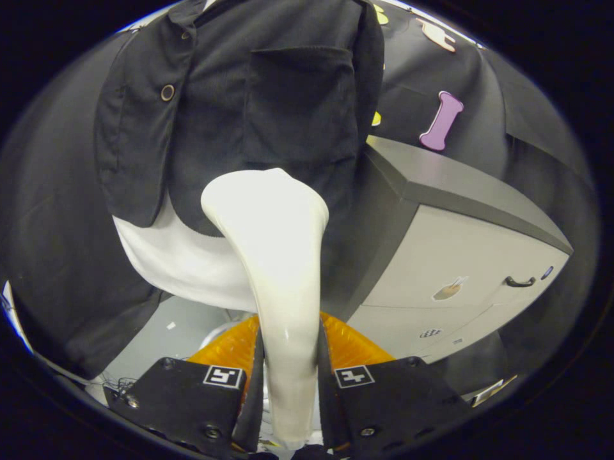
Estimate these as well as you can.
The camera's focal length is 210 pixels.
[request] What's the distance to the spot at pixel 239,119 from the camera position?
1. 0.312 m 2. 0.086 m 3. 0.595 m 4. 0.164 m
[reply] 4
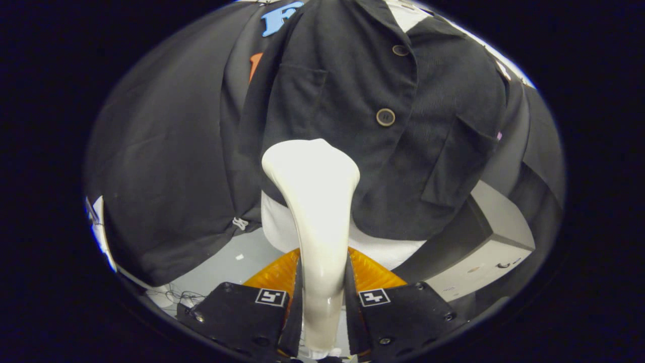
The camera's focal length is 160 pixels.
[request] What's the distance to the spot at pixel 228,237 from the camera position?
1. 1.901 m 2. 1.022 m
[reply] 2
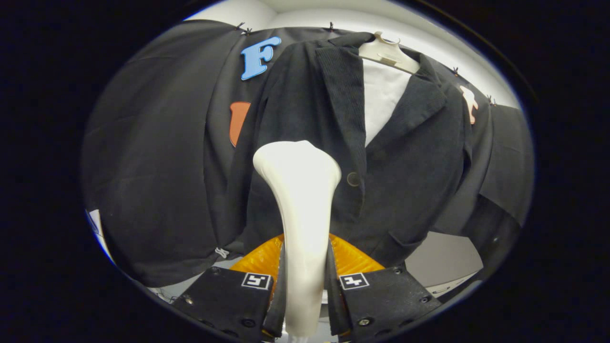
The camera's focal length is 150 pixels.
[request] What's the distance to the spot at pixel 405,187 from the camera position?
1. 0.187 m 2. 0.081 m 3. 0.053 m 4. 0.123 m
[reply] 1
